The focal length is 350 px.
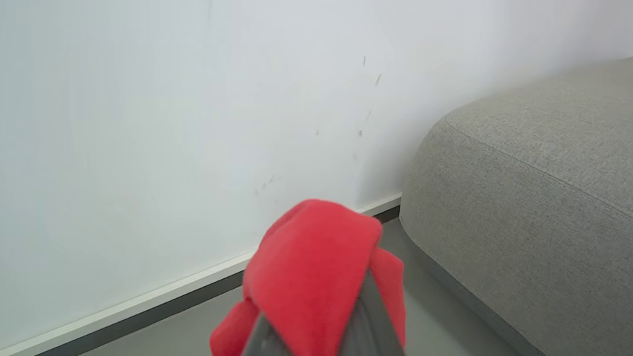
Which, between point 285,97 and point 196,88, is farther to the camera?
point 285,97

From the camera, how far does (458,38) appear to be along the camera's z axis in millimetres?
661

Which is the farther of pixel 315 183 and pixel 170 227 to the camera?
pixel 315 183

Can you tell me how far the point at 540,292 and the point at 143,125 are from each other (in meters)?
0.545

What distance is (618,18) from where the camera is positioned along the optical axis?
94.6cm

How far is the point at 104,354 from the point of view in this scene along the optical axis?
1.677 ft

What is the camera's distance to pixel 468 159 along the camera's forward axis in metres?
0.487

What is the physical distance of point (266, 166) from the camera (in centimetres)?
56.4

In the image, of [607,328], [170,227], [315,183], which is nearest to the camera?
[607,328]

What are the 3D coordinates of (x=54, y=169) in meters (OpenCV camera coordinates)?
(-0.313, -0.010, 0.402)

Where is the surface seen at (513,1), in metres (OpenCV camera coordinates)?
(0.392, -0.352, 0.691)

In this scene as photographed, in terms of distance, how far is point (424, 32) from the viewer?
609mm

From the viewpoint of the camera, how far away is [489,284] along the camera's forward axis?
475 mm

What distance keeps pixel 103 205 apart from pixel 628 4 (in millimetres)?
1362

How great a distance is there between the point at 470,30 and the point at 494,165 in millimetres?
344

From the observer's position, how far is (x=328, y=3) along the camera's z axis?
1.622ft

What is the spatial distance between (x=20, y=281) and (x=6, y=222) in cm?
9.4
